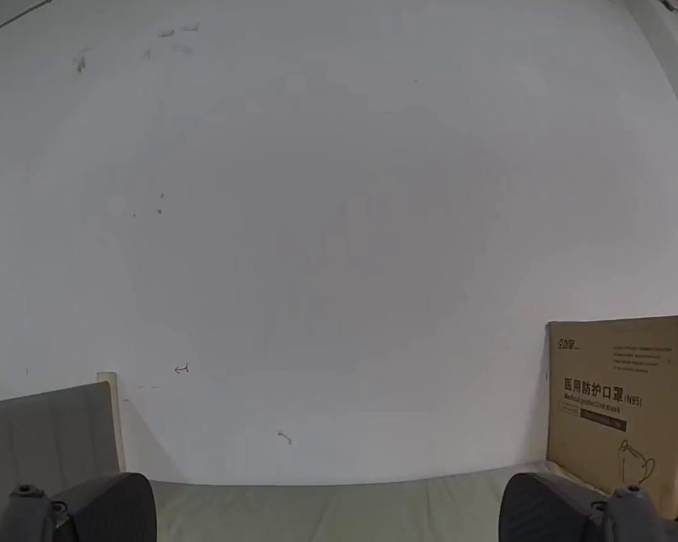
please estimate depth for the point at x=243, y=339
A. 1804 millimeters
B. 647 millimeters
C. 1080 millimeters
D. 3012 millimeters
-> C.
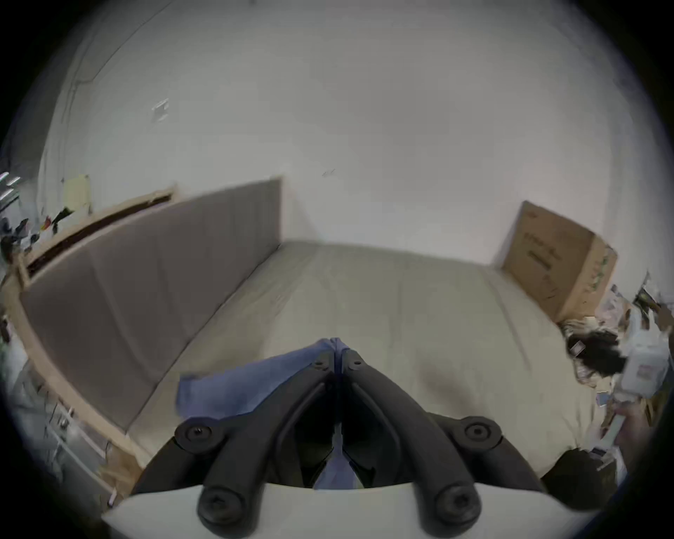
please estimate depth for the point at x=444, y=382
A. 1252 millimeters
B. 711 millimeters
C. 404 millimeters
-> C.
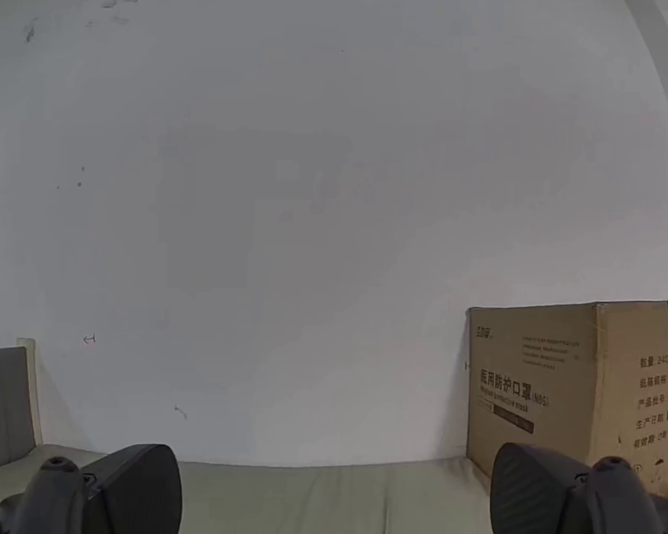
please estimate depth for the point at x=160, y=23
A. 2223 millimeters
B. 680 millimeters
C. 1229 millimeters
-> C.
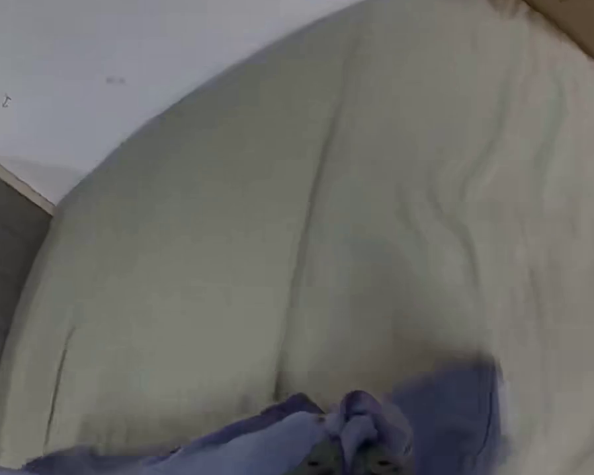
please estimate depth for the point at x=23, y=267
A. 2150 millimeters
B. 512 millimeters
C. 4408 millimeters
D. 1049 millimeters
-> D.
